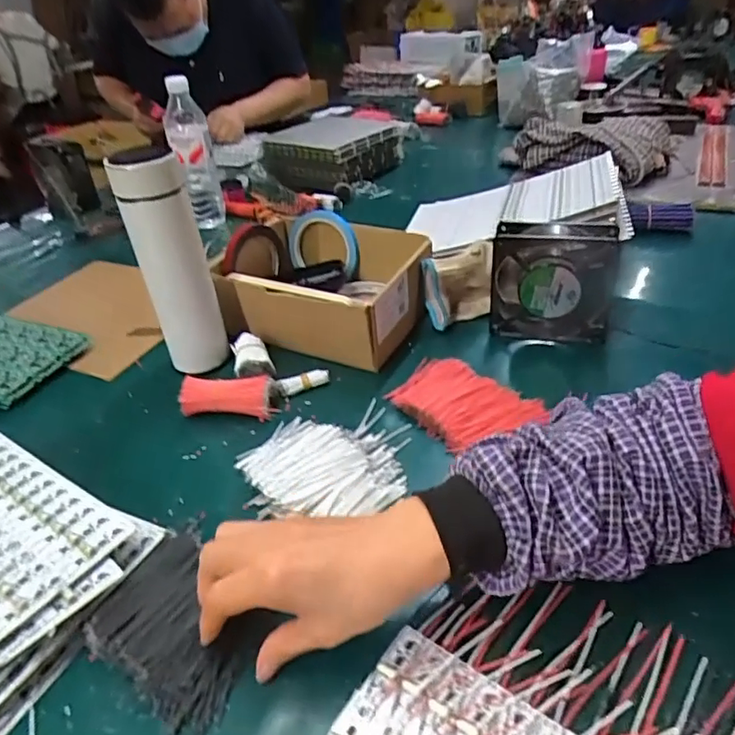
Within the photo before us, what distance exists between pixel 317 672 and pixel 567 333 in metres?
0.416

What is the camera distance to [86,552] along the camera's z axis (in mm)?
375

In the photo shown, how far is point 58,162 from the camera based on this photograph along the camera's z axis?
1044mm

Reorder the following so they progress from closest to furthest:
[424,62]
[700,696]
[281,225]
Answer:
[700,696] → [281,225] → [424,62]

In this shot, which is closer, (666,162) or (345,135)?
(666,162)

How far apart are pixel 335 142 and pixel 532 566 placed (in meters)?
1.261

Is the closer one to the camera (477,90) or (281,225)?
(281,225)

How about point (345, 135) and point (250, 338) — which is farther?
point (345, 135)

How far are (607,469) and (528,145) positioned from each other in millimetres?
857

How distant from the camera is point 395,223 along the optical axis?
1.055 metres

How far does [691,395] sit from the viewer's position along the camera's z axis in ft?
1.109

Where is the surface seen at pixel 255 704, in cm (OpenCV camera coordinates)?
(-6.6, 19.9, 32.9)

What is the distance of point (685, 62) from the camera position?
49.98 inches

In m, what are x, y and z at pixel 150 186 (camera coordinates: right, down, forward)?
(-0.197, -0.164, 0.504)

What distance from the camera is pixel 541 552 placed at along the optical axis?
30.7cm

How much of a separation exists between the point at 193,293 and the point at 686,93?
130.6 cm

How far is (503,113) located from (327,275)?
0.983 m

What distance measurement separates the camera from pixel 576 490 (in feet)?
1.019

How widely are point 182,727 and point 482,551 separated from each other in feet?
0.652

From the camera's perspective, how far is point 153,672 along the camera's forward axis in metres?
0.334

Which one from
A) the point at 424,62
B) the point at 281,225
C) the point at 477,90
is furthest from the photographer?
the point at 424,62

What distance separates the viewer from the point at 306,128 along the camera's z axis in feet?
4.286

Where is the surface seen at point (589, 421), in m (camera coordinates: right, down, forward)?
(0.135, 0.033, 0.340)
